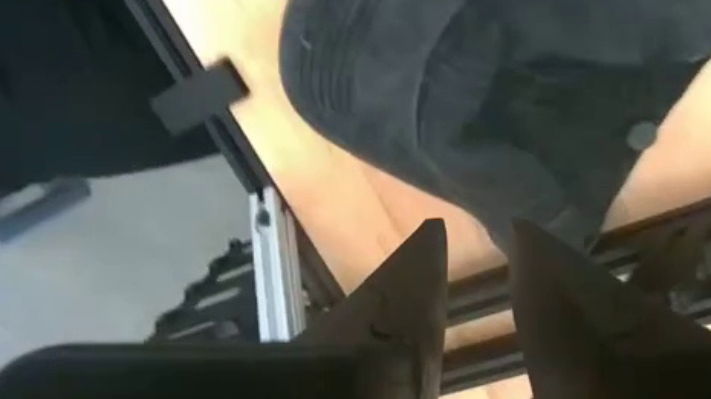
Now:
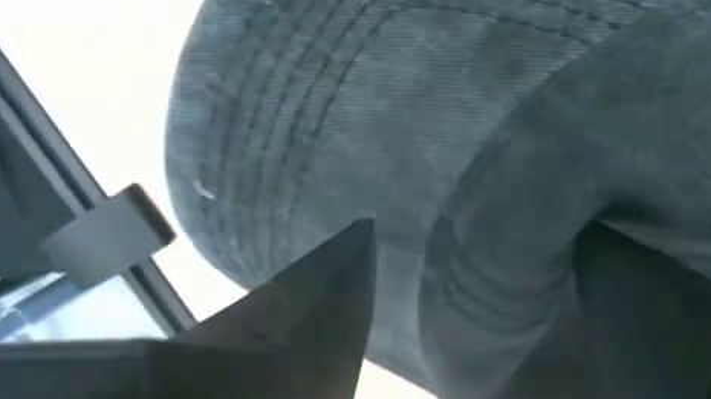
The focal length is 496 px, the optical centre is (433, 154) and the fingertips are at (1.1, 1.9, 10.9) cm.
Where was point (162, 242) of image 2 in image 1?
[242, 94]
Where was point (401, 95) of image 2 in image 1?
out of view
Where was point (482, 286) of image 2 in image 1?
[461, 74]
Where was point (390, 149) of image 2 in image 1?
[409, 18]
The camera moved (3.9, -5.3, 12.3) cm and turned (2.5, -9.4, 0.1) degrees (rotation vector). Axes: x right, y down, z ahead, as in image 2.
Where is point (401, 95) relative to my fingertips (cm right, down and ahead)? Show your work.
Match in image 1: out of view, so can't triangulate
Depth by eye ≈ 10.6 cm
Right of the camera = (x − centre x) × depth / focal length = (401 − 433) × 10.6 / 496 = -0.7 cm
Down from the camera = (y − centre y) × depth / focal length = (95 − 154) × 10.6 / 496 = -1.3 cm
Offset = (right, down, depth) − fingertips = (-0.7, -1.3, 10.6) − (1.1, 1.9, 10.9) = (-1.8, -3.2, -0.3) cm
Is that point where the fingertips would close? no
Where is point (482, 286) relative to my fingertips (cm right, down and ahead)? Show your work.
Match in image 1: (461, 74)
Lens distortion: small
Without the rotation = (461, 74) rotated by (-2.5, 9.4, -0.1) degrees = (544, 94)
Disparity in y = 94 − 286 = -192 px
Pixels from centre = 94 − 154 = -60 px
Depth = (focal length × move down − pixels from centre × move ahead) / disparity = (496 × (-5.3) − (-60) × 12.3) / (-192) = (-2628.8 − (-738)) / (-192) = -1890.8 / (-192) = 9.8 cm
Right of the camera = (x − centre x) × depth / focal length = (482 − 433) × 9.8 / 496 = 1.0 cm
Down from the camera = (y − centre y) × depth / focal length = (286 − 154) × 9.8 / 496 = 2.6 cm
Offset = (right, down, depth) − fingertips = (1.0, 2.6, 9.8) − (1.1, 1.9, 10.9) = (-0.1, 0.7, -1.1) cm
Is that point where the fingertips would close? yes
